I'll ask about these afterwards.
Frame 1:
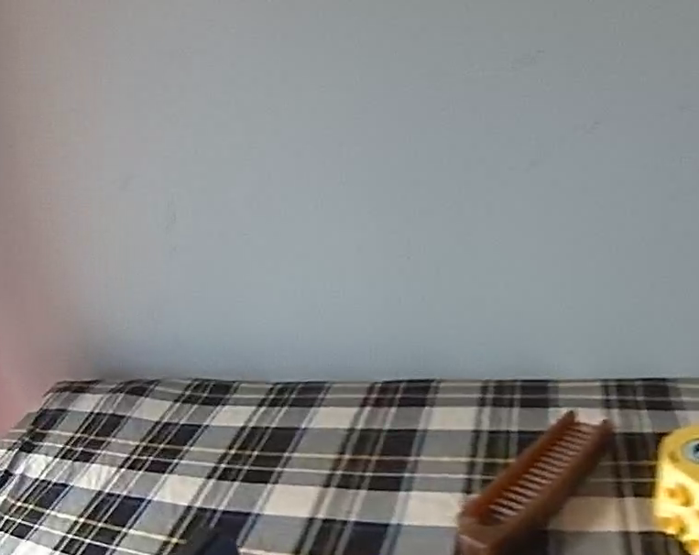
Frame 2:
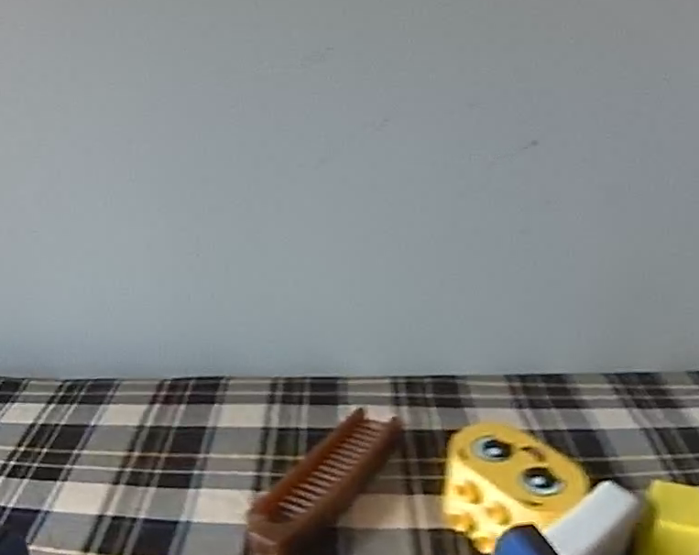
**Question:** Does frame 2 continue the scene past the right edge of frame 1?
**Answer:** yes

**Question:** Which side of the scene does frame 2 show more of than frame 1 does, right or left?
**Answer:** right

